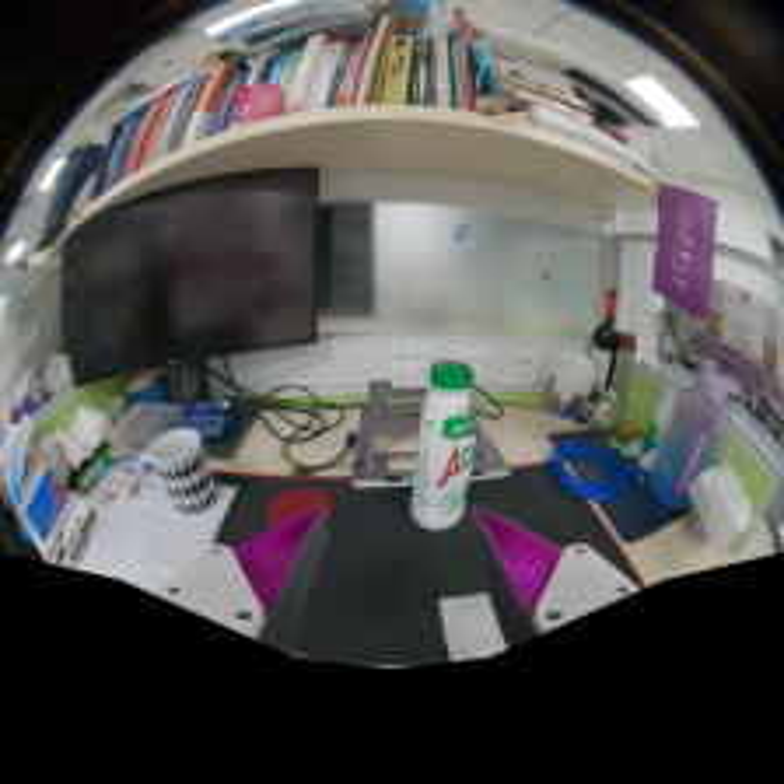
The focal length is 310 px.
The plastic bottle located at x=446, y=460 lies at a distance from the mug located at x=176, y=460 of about 307 millimetres.
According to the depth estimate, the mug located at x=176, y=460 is 281 millimetres from the camera.
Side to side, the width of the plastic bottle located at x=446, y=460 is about 56 millimetres.
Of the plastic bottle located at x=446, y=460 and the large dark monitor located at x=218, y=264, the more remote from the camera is the large dark monitor.
